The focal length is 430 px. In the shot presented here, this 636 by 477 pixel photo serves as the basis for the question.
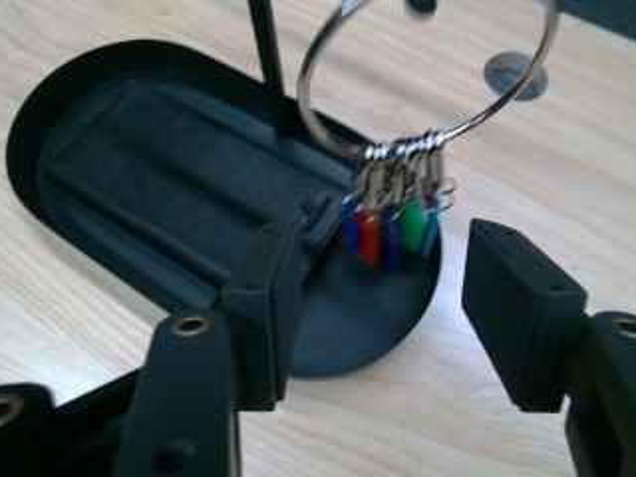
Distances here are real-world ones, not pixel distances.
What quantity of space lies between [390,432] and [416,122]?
213 mm

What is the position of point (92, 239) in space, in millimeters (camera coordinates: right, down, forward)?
(-146, 1, 290)

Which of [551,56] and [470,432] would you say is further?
[551,56]

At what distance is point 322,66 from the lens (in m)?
0.339

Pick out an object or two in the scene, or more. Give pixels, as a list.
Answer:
- grey round cap [513,76]
- metal key ring [303,94]

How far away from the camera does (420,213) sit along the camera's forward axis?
23.6 centimetres

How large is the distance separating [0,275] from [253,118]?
0.193m

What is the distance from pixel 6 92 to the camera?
1.125 feet

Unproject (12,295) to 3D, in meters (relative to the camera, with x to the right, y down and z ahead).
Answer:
(-0.189, 0.035, 0.282)

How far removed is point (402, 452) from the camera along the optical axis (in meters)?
0.234

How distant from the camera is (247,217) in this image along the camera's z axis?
29.1 cm

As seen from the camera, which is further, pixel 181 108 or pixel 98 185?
pixel 181 108

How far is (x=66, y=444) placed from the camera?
0.207 feet

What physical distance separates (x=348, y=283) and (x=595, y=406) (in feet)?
0.675

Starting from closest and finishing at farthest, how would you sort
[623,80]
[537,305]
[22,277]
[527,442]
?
[537,305] < [527,442] < [22,277] < [623,80]

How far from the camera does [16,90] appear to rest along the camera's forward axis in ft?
1.126

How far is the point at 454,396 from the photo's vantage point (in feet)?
0.796

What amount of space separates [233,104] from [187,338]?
28.3 cm
